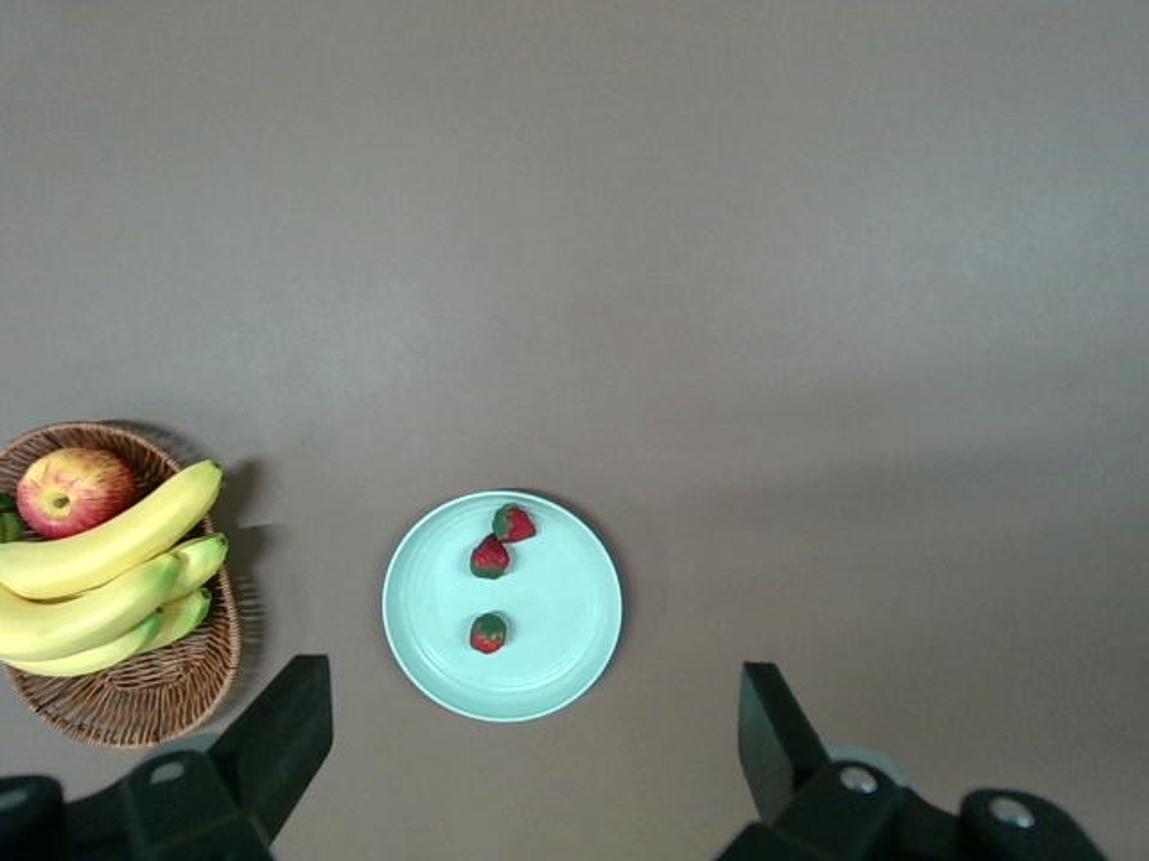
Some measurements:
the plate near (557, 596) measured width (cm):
20
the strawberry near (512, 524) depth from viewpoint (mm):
566
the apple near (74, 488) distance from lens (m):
0.52
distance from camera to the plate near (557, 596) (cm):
59
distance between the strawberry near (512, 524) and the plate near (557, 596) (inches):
3
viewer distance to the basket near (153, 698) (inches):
24
